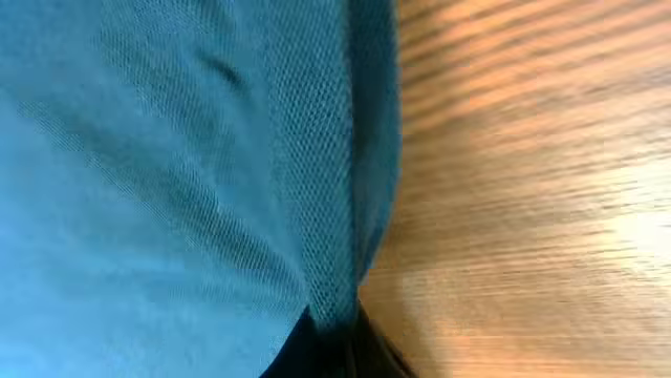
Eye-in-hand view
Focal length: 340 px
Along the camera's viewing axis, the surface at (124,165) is 12.1 centimeters out.
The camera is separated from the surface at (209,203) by 11.8 centimeters.
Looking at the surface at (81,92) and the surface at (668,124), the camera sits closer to the surface at (668,124).
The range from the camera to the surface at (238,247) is 11.9 centimeters.
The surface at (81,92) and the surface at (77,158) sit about 2.6 centimeters from each other.
